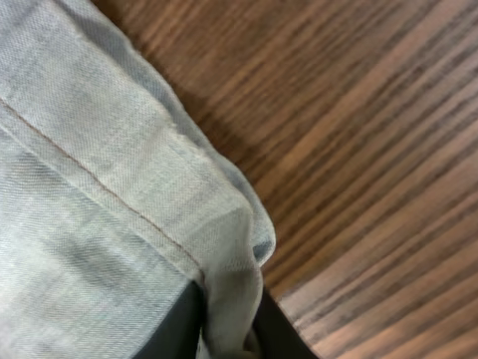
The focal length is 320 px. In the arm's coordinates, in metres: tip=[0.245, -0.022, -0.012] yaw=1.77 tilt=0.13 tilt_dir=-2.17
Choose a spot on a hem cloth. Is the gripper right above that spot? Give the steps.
Hem cloth: at (226, 319)
Going straight down, the gripper lands at: (230, 297)
Gap right in the picture ≈ 0.001 m
Gap up in the picture ≈ 0.008 m (as if seen from straight overhead; perspective puts the point's pixel below the landing spot)
Picture right, in the arm's axes = (cos(yaw), sin(yaw)) = (cos(1.77), sin(1.77)) = (-0.198, 0.980)
Picture up, in the arm's axes = (-sin(yaw), cos(yaw)) = (-0.980, -0.198)
Move = gap right · picture right + gap up · picture up = 0.001 · (-0.198, 0.980) + 0.008 · (-0.980, -0.198) = (-0.008, -0.001) m
New position = tip + move = (0.245, -0.022) + (-0.008, -0.001) = (0.237, -0.023) m
Length of the move = √((-0.008)² + (-0.001)²) = 0.008 m
Lined up (within 0.02 m)? 0.008 < 0.02, so yes
